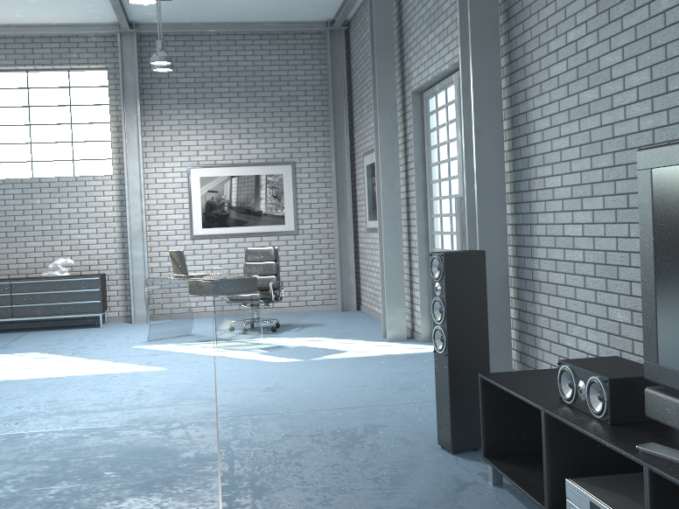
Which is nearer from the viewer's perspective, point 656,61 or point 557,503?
point 557,503

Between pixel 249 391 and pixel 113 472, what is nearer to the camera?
pixel 113 472

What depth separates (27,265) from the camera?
1027 cm

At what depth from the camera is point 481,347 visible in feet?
13.4

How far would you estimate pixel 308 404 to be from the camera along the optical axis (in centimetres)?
528

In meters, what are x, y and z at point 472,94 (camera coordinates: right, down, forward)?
(0.87, -1.04, 5.08)

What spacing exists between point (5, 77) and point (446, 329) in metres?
8.58

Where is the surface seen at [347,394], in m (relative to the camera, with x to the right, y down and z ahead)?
(0.06, 1.00, 5.53)

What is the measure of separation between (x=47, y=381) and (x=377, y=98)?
13.5 ft

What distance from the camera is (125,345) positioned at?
8308mm

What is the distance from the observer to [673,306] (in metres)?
2.39

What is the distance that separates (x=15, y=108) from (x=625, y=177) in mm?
8858

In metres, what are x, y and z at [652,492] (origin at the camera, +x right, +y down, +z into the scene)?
(0.89, 0.68, 2.25)

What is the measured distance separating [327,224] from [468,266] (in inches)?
274

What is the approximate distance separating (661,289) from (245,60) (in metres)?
8.98

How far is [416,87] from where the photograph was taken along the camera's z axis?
751cm

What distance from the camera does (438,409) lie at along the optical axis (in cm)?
414

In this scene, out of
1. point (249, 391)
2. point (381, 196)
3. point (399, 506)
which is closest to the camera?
point (399, 506)

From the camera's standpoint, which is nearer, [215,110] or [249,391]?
[249,391]

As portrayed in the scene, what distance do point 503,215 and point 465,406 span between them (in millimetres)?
1563

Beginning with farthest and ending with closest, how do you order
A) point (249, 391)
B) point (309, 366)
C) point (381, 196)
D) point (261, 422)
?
point (381, 196) > point (309, 366) > point (249, 391) > point (261, 422)

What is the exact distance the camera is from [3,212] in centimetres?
1020

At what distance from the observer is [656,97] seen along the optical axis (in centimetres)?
358
